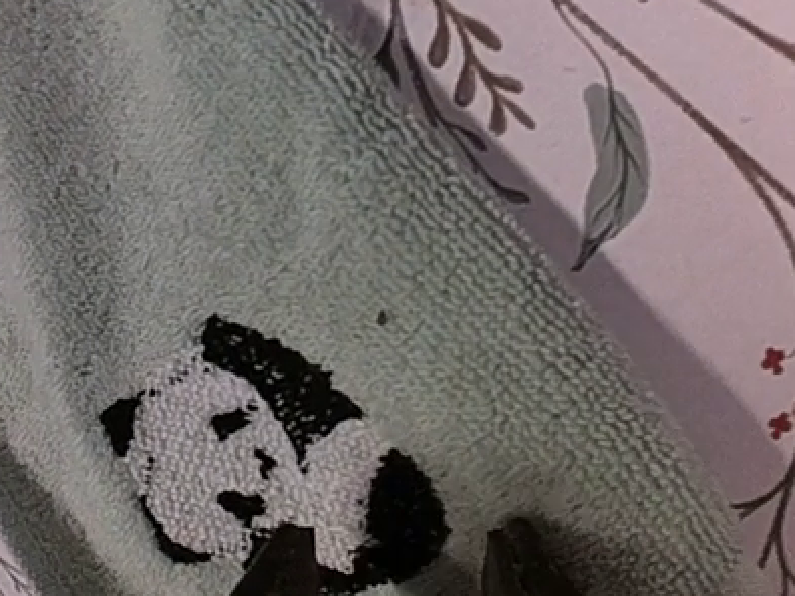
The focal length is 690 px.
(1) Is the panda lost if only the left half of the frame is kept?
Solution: no
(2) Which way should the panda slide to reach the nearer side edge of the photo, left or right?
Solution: left
